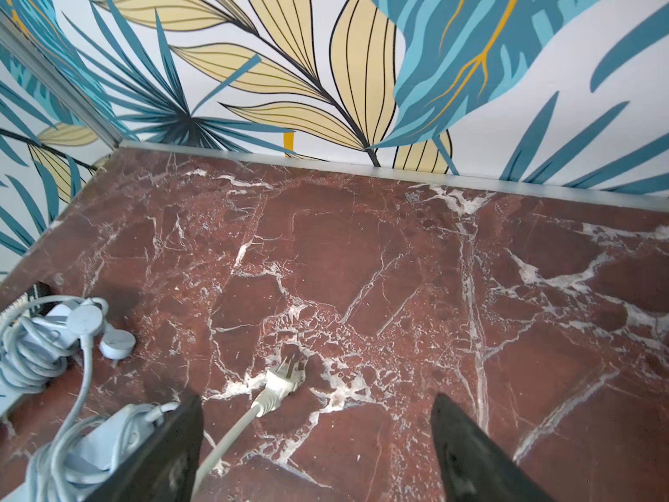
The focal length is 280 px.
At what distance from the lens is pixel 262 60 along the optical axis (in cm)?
36.7

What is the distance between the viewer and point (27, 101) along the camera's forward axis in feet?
1.709

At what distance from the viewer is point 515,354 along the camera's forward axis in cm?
27.4

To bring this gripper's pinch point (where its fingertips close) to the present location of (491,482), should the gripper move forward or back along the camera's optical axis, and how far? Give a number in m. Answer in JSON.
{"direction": "back", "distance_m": 0.029}

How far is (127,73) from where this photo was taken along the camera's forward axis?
0.472 meters

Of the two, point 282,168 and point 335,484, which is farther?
point 282,168

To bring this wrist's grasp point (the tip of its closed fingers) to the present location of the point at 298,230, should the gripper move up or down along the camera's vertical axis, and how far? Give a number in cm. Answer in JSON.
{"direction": "up", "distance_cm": 7.7}

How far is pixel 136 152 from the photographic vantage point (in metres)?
0.589

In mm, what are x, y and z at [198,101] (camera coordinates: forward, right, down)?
(466, -236, -241)

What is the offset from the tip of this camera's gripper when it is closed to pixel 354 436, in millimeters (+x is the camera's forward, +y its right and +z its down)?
(171, 24, 112)

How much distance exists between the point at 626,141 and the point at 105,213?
0.763m

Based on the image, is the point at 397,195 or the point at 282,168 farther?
the point at 282,168

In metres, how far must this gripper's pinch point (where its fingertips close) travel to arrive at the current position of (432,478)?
0.213

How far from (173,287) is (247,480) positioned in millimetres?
250

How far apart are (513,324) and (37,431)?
56.7cm

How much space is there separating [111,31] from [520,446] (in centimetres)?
70.8

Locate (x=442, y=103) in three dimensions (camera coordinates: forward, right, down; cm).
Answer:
(33.6, 12.4, -16.1)

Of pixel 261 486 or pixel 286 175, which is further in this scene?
pixel 286 175

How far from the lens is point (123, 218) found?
49.1cm

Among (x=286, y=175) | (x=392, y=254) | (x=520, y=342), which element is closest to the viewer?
(x=520, y=342)

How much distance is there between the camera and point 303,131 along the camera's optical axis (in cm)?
44.1

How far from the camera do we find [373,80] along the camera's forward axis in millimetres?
340

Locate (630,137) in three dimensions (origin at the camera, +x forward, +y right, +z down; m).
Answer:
(0.301, 0.293, -0.106)

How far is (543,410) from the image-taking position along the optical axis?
9.89 inches

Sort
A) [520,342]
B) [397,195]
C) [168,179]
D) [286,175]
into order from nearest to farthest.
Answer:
[520,342] < [397,195] < [286,175] < [168,179]

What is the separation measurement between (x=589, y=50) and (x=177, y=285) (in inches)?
20.10

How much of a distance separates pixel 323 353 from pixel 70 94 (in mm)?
745
